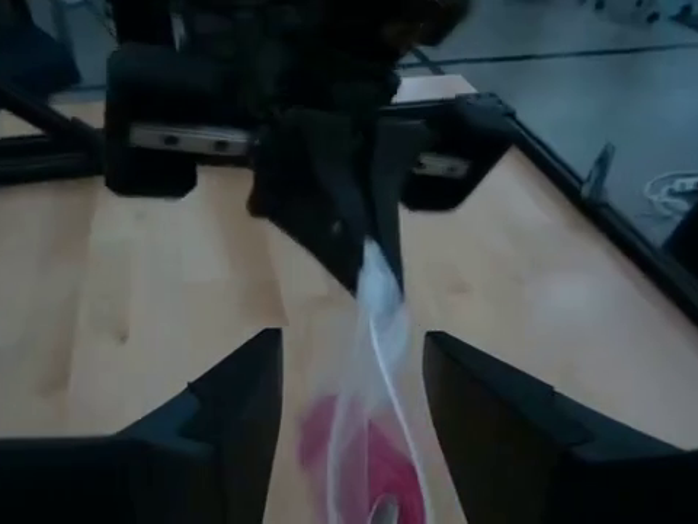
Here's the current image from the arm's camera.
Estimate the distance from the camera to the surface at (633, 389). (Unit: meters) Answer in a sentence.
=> The camera sees the surface at (633, 389) at a depth of 0.383 m.
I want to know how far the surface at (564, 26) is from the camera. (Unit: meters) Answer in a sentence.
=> The distance from the camera to the surface at (564, 26) comes out to 3.612 m.
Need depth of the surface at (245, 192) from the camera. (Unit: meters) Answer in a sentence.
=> The distance between the lens and the surface at (245, 192) is 0.519 m.
